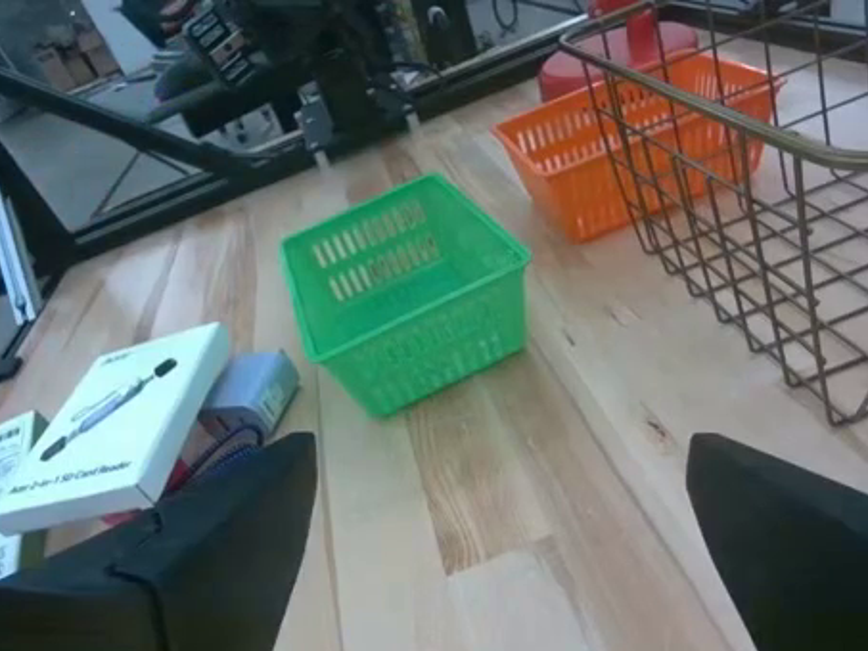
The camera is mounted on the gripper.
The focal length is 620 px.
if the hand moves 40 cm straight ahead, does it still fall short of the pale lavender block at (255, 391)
no
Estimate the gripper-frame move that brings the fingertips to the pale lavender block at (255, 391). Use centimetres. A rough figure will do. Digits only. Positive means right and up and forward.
(-11, -8, 20)
